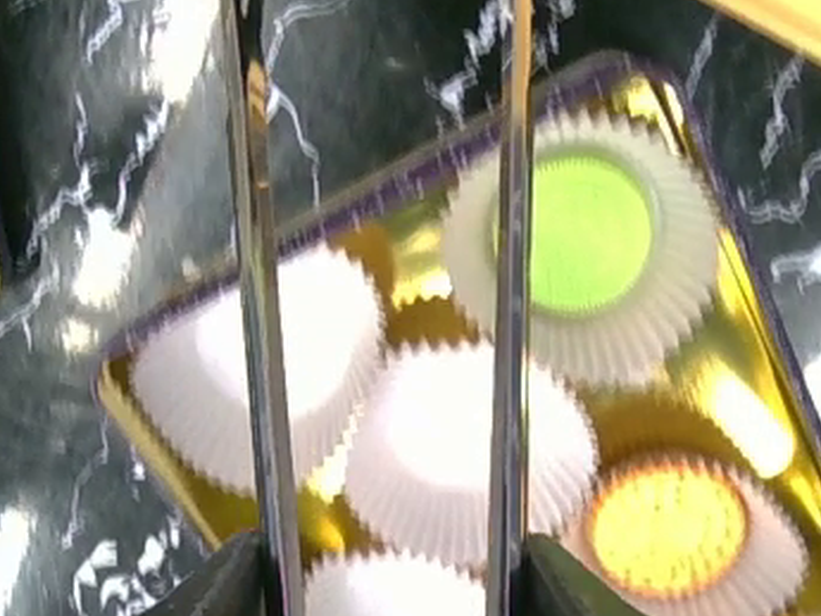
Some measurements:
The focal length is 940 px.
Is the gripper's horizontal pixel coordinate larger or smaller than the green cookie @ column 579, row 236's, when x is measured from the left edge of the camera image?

Smaller

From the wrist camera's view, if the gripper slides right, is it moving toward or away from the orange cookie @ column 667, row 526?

Toward

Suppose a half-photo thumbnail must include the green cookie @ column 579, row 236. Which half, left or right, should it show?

Right

